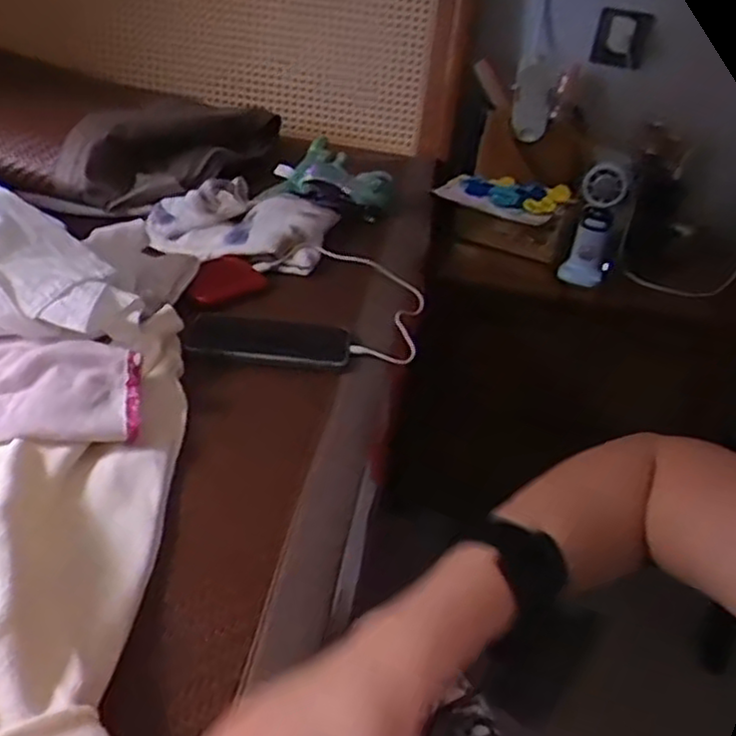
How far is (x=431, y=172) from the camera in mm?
1172

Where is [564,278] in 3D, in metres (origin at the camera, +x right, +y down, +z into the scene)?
(0.284, -0.129, 1.065)

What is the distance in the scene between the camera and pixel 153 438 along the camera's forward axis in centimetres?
58.5

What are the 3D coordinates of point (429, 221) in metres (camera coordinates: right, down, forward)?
(0.091, -0.218, 1.098)

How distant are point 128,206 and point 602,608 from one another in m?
0.809

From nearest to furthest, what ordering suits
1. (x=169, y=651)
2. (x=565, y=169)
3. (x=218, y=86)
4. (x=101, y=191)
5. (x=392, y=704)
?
(x=392, y=704) < (x=169, y=651) < (x=101, y=191) < (x=565, y=169) < (x=218, y=86)

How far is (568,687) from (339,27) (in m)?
1.075

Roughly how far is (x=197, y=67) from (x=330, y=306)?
0.689 meters

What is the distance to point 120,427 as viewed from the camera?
56.1 centimetres

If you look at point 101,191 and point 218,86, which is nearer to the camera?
point 101,191

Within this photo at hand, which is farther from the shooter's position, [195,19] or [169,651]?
[195,19]

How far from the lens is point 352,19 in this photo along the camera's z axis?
46.93 inches

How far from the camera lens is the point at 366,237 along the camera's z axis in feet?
3.447

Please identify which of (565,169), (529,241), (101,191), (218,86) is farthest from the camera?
(218,86)

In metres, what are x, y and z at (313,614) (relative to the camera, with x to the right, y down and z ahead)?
(-0.037, 0.167, 0.499)

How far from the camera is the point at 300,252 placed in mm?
891

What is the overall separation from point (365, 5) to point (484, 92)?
24.0 cm

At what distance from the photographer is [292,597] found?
0.500m

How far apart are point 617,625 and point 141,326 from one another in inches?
18.35

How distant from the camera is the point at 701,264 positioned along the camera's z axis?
121.1cm

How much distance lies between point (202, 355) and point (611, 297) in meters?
0.612

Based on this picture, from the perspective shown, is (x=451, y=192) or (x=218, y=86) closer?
(x=451, y=192)

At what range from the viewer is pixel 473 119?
1.211 m
